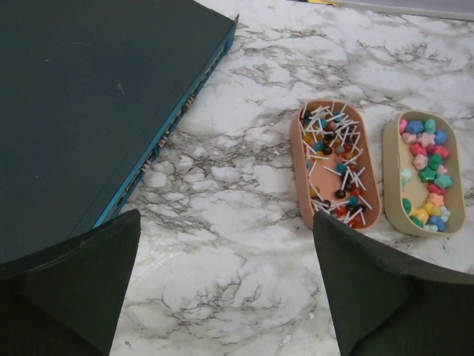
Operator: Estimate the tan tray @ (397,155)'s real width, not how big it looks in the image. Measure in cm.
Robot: It's about 11.2 centimeters across.
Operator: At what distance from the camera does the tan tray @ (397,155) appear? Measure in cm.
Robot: Around 41.5 centimeters.
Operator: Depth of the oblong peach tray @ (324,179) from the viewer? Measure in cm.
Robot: Somewhere near 41.9 centimeters.
